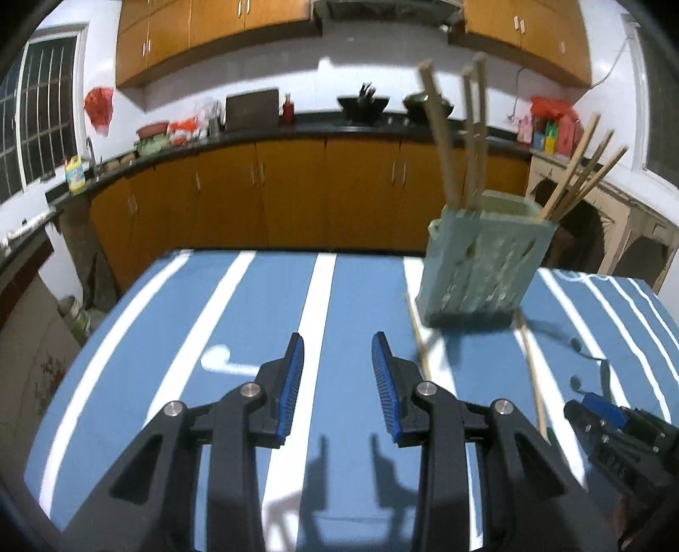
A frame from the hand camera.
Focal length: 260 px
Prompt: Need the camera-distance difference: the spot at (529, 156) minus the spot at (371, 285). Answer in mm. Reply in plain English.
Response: Roughly 724 mm farther from the camera.

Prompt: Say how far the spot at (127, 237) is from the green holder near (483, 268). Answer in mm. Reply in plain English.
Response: 1665 mm or so.

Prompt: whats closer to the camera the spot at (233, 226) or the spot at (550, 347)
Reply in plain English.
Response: Pretty sure it's the spot at (550, 347).

